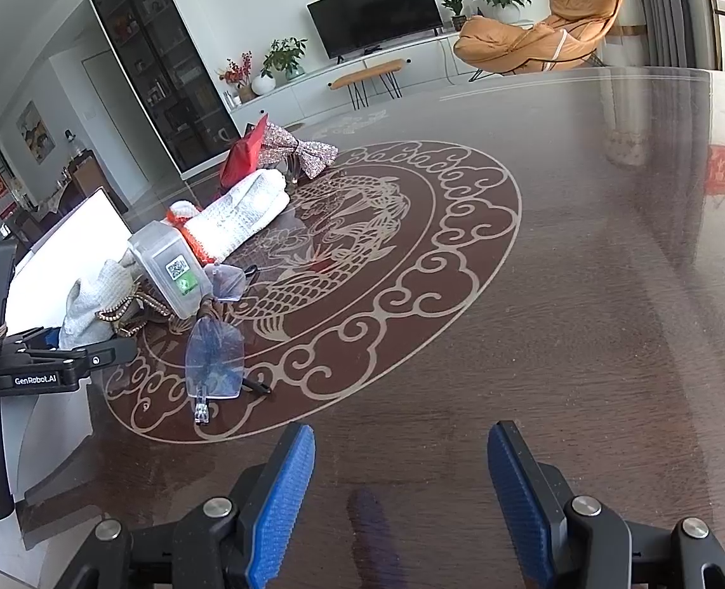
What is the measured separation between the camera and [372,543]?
0.356ft

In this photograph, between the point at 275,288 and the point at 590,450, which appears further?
the point at 275,288

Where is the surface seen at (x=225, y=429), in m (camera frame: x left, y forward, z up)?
(0.067, 0.170, -0.062)

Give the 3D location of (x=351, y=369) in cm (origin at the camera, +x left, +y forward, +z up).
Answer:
(0.5, 16.9, -3.3)

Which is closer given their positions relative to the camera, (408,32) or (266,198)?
(266,198)

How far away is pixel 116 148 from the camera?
12.476 ft

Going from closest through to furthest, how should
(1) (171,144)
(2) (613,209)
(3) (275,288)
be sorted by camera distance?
(2) (613,209) < (3) (275,288) < (1) (171,144)

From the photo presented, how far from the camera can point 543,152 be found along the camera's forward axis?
10.19 inches

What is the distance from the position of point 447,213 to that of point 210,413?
7.04 inches

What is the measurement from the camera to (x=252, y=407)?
0.174 metres

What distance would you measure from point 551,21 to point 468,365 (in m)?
2.193

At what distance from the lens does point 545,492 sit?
70 mm

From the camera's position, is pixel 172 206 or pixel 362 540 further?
pixel 172 206

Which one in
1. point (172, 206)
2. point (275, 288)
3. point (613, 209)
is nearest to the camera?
point (613, 209)

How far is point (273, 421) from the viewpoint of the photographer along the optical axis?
0.163 metres

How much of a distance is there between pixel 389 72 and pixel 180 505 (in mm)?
2687

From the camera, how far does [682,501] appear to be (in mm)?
76

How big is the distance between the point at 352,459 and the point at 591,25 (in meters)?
2.060

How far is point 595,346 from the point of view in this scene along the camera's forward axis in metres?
0.130

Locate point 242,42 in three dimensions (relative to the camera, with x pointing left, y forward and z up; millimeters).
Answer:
(1005, 2587, 2058)

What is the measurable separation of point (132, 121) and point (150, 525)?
5001 mm

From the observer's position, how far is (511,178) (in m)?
0.243

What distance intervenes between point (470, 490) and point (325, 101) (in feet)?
9.829
